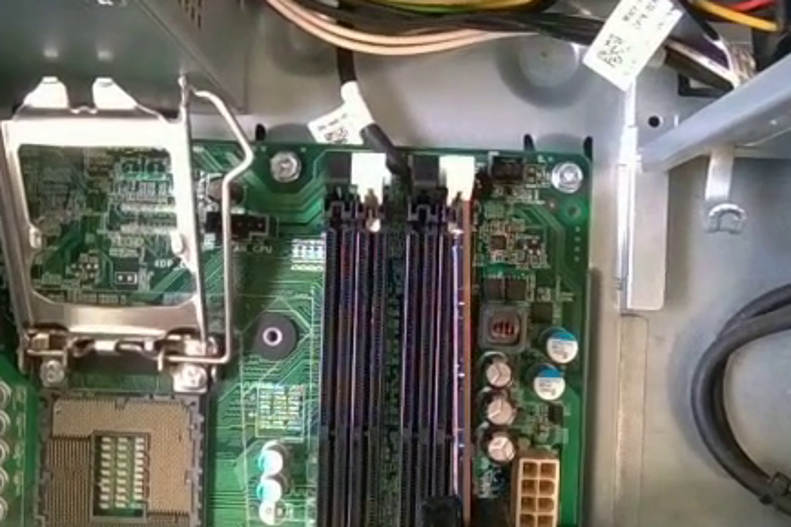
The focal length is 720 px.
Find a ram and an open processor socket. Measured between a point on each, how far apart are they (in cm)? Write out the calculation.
Ram: pixel (465, 398), depth ~ 17.6 cm
Open processor socket: pixel (112, 473), depth ~ 18.4 cm
Difference in the image plane ~ 9.2 cm
Depth difference = 18.4 - 17.6 = 0.8 cm
Total distance = sqrt(difference in the image plane**2 + depth difference**2) = sqrt(9.2**2 + 0.8**2) = 9.2 cm
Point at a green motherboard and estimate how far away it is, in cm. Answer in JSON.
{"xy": [268, 274], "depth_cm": 18.5}
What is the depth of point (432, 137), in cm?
19.5
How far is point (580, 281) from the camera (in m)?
0.19
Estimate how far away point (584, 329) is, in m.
0.19
